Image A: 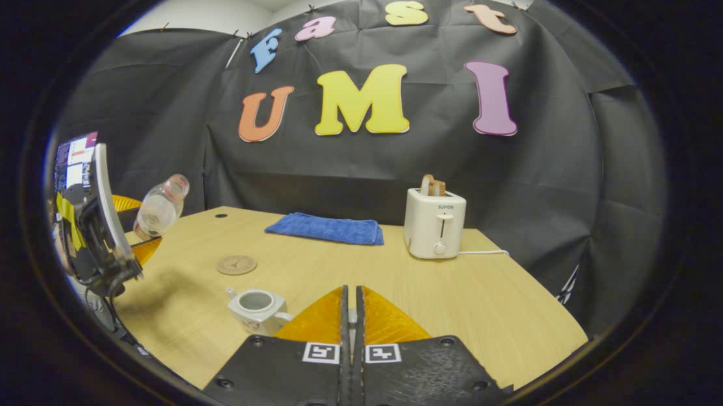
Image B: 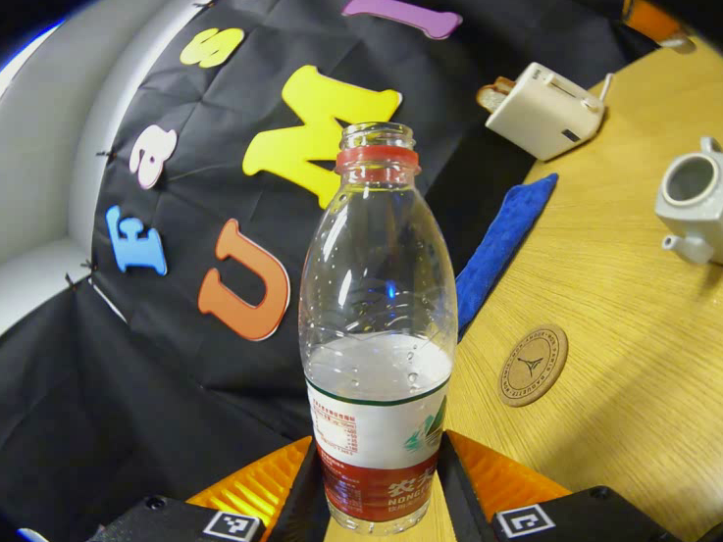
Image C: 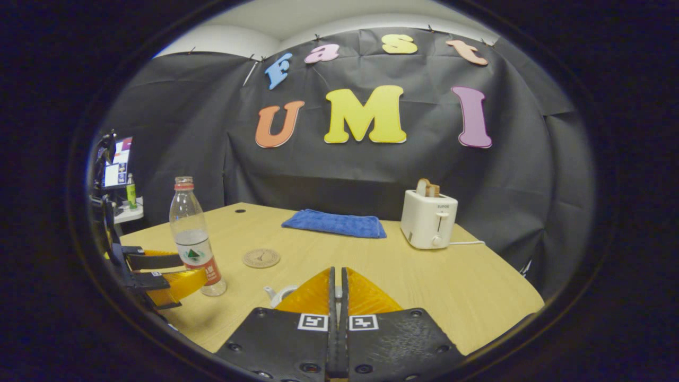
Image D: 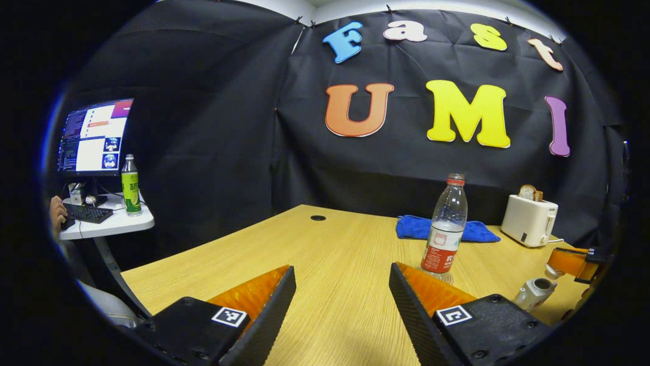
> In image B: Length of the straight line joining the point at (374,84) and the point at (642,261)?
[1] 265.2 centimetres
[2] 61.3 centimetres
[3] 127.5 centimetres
[2] 61.3 centimetres
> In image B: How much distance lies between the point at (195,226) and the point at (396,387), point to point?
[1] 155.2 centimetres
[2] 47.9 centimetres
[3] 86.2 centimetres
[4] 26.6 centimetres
[3] 86.2 centimetres
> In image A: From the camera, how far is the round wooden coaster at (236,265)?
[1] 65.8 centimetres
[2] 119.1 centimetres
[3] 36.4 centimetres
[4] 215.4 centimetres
[3] 36.4 centimetres
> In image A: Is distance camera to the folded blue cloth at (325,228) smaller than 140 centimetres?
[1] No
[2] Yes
[2] Yes
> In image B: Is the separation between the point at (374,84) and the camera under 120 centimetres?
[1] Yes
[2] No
[1] Yes
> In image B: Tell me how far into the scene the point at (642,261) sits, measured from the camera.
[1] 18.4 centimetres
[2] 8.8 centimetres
[1] 18.4 centimetres
